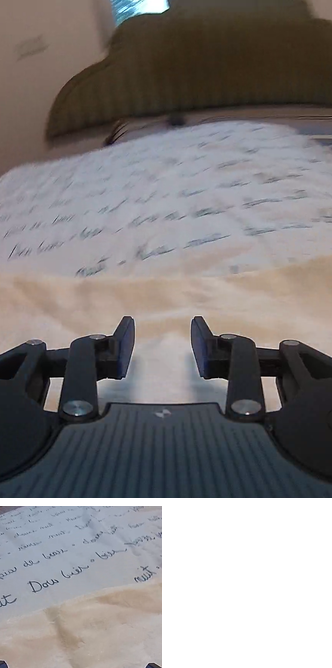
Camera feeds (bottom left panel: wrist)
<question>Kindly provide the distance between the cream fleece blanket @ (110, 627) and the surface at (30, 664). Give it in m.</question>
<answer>0.079 m</answer>
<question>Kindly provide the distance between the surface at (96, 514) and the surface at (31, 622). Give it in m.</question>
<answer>0.334 m</answer>
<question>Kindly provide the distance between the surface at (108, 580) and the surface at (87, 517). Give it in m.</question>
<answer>0.242 m</answer>
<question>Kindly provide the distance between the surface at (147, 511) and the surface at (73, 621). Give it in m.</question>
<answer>0.371 m</answer>
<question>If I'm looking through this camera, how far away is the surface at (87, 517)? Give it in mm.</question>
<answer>447 mm</answer>
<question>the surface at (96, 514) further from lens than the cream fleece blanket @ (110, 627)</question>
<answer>yes</answer>
